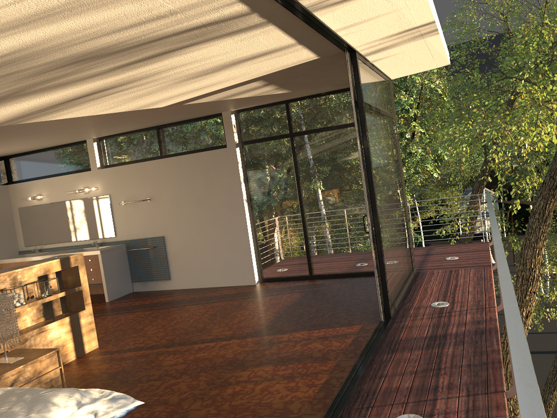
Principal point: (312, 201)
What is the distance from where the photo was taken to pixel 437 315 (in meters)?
4.37

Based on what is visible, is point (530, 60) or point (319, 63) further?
point (530, 60)

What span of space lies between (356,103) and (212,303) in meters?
3.22

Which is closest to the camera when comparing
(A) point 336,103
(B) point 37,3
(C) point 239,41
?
(B) point 37,3

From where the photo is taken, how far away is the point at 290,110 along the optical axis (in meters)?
6.53

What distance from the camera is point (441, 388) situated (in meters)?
2.99

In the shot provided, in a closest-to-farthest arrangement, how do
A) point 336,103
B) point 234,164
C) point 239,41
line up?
point 239,41, point 336,103, point 234,164

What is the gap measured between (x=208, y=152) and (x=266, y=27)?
152 inches

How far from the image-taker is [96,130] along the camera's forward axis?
6.00 meters

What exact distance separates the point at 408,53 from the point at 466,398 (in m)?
3.58

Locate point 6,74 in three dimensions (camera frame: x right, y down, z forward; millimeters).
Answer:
(-1781, -740, 2805)

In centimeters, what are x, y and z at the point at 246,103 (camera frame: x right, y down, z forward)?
(-80, -120, 588)

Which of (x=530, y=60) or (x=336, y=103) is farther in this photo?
(x=530, y=60)

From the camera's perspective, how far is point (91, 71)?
3117mm

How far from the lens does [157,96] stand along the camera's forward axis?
405 cm

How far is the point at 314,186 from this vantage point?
6.52 metres

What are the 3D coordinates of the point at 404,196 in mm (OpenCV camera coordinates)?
(1168, -64, 6052)

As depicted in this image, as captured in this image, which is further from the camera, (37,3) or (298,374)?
(298,374)

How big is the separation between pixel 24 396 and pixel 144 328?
3214 mm

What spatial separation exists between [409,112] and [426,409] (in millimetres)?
21703

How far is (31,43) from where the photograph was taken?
99.3 inches

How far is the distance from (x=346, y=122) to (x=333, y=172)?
68 cm

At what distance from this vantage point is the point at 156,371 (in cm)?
397
